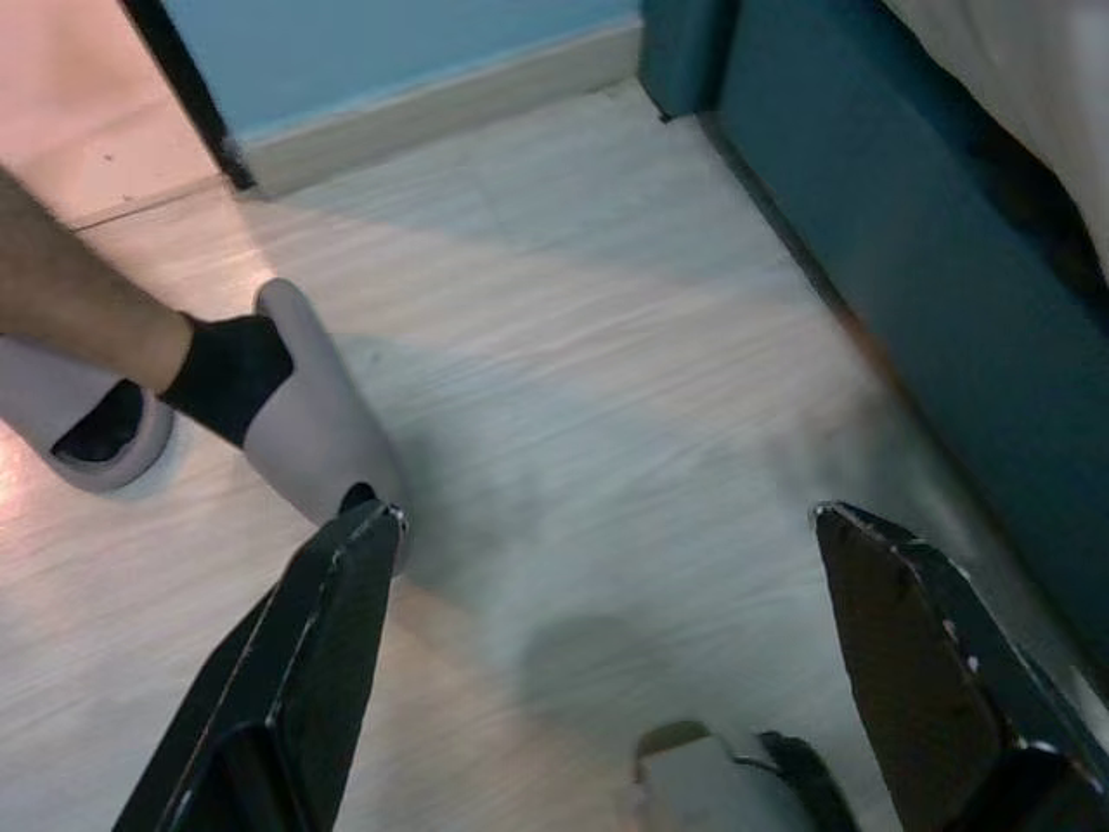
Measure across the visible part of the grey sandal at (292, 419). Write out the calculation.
True span ≈ 9.2 cm
Opposite edges: (243, 448), (353, 385)
Span in pixels = √((353 − 243)² + (448 − 385)²) = 127 px
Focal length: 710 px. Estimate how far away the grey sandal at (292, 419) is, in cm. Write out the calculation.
Distance = focal length × true span / span in pixels = 710 × 9.2 / 127 = 51.4 cm
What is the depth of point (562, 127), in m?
0.763
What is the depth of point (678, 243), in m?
0.703
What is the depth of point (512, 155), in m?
0.745
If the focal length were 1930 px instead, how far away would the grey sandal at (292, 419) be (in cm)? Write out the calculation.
Distance = focal length × true span / span in pixels = 1930 × 9.2 / 127 = 139.8 cm
